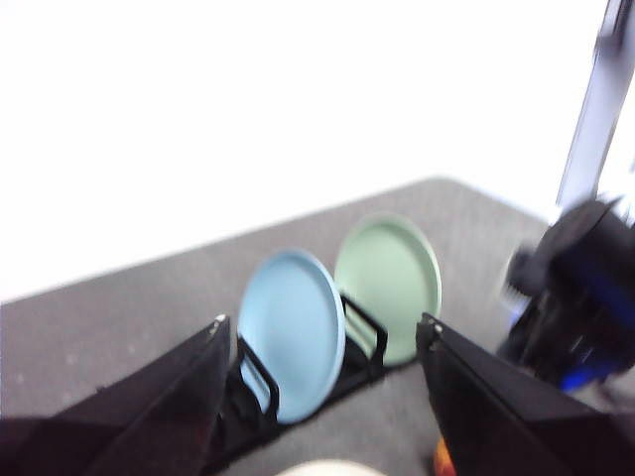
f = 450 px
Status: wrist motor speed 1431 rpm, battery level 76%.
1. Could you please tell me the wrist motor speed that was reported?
1431 rpm
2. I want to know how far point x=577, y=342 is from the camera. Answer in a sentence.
The depth is 0.380m.
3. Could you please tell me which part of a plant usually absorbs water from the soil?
The roots usually absorb water from the soil.
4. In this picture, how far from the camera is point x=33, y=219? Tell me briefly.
0.733m, roughly.
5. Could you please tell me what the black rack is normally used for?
Holding plates upright
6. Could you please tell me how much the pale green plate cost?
I'm sorry, but I can't tell its price from the photo.
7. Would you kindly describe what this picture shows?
A light blue plate and a pale green plate stand in a black rack on a dark grey surface, with dark gripper fingers in the foreground and a plain white background.
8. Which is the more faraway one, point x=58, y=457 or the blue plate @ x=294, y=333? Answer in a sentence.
The blue plate @ x=294, y=333 is the farther one.
